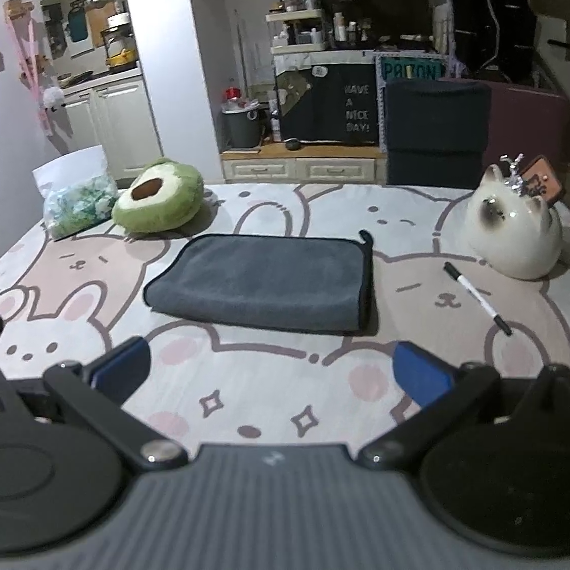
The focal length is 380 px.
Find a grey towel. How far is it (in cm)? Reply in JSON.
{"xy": [282, 283], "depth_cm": 51.8}
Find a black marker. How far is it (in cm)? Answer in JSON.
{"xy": [451, 269], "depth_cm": 49.6}
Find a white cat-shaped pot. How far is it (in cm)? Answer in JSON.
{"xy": [513, 230], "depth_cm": 43.9}
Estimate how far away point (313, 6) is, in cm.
183.1
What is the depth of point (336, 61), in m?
1.958
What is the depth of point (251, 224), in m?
0.674
